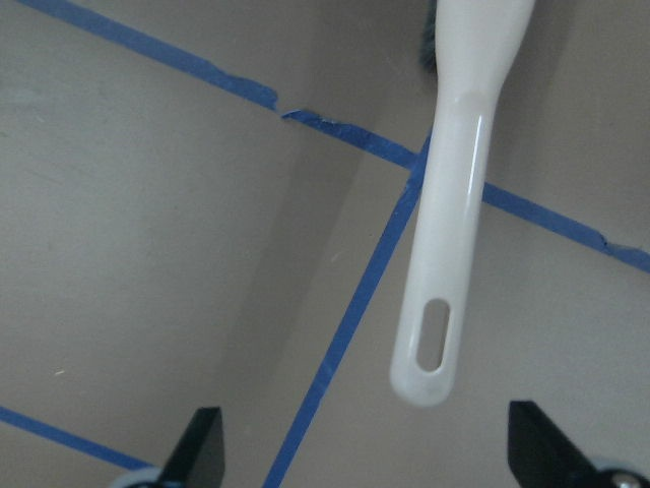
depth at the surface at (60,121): 24.7 cm.
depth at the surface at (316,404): 28.1 cm.
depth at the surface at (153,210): 25.6 cm.
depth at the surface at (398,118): 24.0 cm.
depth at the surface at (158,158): 24.9 cm.
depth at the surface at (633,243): 25.1 cm.
